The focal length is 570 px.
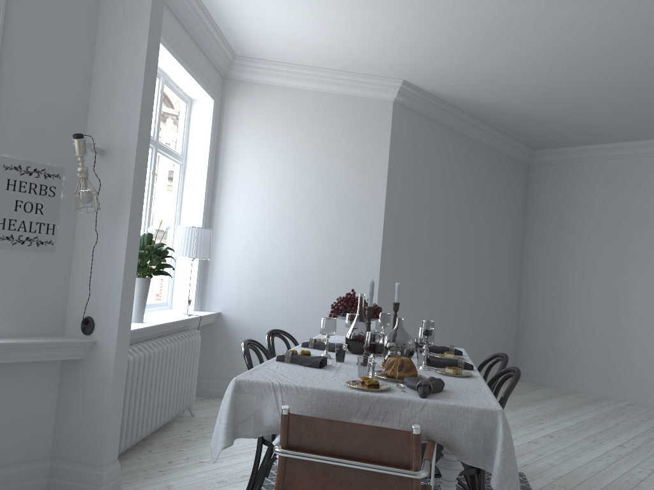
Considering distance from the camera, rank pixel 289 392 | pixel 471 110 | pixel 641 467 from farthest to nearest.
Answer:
1. pixel 471 110
2. pixel 641 467
3. pixel 289 392

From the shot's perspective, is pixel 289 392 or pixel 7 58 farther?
pixel 7 58

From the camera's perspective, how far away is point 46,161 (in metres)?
2.98

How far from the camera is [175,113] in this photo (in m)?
5.23

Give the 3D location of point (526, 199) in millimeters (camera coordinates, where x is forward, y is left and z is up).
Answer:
(8383, -2954, 676)

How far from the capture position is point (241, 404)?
2.25m

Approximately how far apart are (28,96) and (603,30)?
4.06 m

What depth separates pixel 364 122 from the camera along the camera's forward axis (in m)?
5.87

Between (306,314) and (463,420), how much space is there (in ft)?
12.0

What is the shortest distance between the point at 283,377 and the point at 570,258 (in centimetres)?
656

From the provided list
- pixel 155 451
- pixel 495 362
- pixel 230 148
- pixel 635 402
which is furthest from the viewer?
pixel 635 402

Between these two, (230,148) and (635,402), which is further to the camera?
(635,402)

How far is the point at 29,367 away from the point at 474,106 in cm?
527

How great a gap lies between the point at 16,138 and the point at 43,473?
1754 millimetres

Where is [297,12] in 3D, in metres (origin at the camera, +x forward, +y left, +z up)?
(4.51, 0.23, 1.85)

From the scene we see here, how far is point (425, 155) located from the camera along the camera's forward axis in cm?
640

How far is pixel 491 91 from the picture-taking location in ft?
19.5

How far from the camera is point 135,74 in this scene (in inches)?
122

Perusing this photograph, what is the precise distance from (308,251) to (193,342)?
1597 millimetres

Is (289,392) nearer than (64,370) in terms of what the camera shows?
Yes

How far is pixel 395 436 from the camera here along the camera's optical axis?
1.81 meters

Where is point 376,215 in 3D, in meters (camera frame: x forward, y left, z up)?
(5.86, -0.51, 0.31)

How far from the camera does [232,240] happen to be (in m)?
5.61
